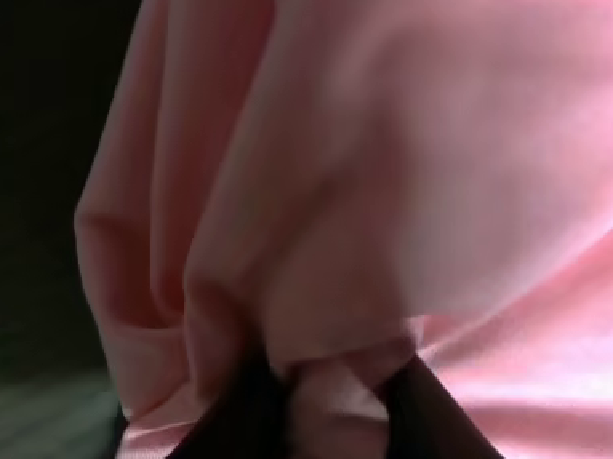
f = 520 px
Depth-wise, along the approach, the pink fabric at (469, 138) lies in front of the fingers by 0.8 cm.
Centering the claw on the pink fabric at (469, 138) means moving it 2.4 cm to the right and 4.4 cm up.
